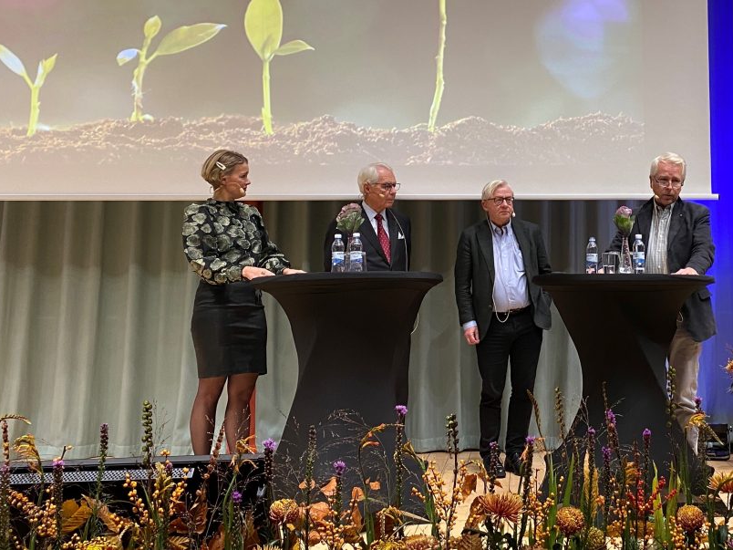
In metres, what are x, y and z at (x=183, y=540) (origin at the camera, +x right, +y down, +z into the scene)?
(-0.30, 0.43, 1.14)

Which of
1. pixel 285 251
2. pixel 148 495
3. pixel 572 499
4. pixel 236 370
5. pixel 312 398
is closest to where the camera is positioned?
pixel 148 495

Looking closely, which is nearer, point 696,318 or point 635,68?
point 696,318

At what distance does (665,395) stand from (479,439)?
1.81 metres

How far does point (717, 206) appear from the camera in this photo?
3.84m

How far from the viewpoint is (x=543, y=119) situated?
355 centimetres

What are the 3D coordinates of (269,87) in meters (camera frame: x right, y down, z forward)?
(-0.52, -1.00, 3.71)

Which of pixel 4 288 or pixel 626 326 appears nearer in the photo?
pixel 626 326

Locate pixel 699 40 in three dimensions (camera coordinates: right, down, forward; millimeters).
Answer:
(1666, -1172, 3430)

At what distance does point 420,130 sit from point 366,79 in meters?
0.40

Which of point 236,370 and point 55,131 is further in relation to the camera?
point 55,131

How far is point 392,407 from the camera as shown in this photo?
7.19 ft

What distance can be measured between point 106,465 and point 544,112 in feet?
9.22

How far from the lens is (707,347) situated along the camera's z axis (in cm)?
388

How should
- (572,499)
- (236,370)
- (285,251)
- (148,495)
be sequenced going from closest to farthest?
(148,495) → (572,499) → (236,370) → (285,251)

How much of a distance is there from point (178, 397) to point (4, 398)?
1052 millimetres

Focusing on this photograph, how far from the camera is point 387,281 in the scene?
2.11 meters

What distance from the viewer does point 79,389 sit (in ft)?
13.6

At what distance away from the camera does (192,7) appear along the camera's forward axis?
378 cm

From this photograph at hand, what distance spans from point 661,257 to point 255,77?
2239 mm

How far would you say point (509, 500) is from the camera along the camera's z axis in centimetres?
100

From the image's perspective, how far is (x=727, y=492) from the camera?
1.04 metres

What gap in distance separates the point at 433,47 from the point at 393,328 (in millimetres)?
1958
